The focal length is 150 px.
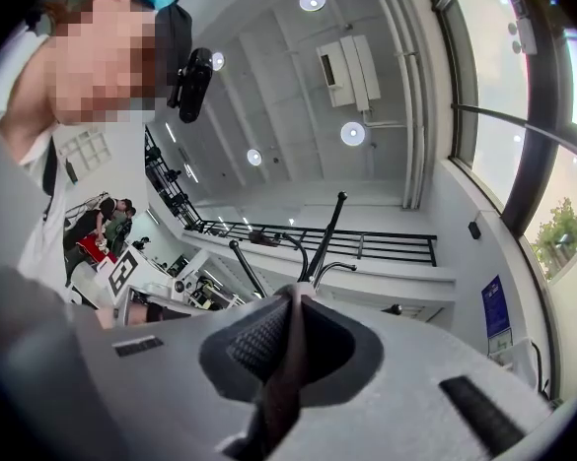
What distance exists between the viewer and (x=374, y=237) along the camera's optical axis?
260.7 cm

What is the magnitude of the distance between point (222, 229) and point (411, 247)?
5462mm

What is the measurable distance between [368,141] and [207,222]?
651.6cm

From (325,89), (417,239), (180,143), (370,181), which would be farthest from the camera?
(180,143)

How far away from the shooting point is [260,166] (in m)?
5.533

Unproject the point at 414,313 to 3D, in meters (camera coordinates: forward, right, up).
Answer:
(2.123, 2.381, -1.636)

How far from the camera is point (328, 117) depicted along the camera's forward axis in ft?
10.845

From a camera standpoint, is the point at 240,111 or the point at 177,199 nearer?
the point at 240,111

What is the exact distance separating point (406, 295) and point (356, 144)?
2916mm

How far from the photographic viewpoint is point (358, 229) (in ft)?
9.802

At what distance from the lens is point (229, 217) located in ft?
22.885

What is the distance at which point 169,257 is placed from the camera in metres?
5.778

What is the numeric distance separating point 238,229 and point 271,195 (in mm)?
1733

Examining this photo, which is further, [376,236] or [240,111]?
[240,111]

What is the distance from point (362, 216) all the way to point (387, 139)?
2061 mm

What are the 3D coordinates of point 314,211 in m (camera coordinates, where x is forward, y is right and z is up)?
(4.116, 0.721, 0.540)

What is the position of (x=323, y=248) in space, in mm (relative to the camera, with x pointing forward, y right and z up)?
(376, 88, -47)

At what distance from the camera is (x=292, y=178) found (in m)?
5.346

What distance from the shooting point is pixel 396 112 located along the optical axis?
234.1 centimetres

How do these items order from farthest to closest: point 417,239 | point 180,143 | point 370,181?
point 180,143
point 370,181
point 417,239

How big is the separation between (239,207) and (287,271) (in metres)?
4.227

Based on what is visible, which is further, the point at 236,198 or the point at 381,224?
the point at 236,198

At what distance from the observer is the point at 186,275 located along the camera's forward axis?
3.475 metres
